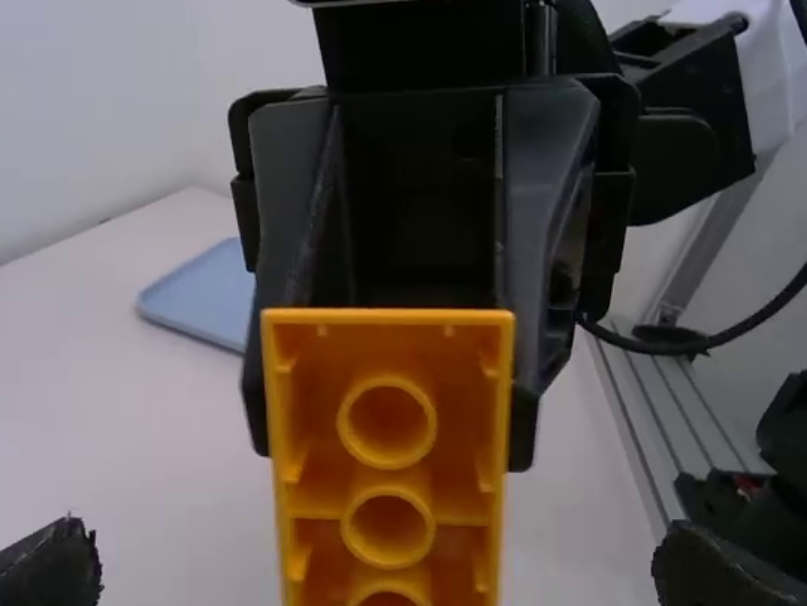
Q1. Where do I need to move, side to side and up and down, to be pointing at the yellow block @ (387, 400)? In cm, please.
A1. right 0.2 cm, up 3.1 cm

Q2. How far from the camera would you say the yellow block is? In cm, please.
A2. 7.8 cm

